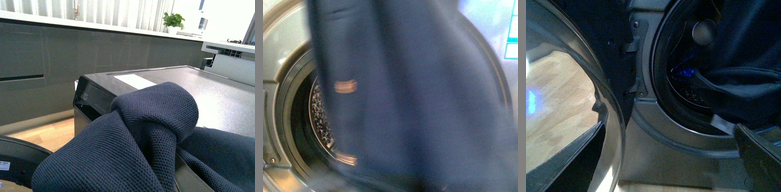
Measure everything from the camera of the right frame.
Input: Wrist camera view: which way, up or down, to aim the gripper at the washing machine at (657, 132)?
Output: down
Input: How far past the fingertips, in the pointing direction, is the washing machine at (657, 132), in cm?
Output: approx. 25.7 centimeters
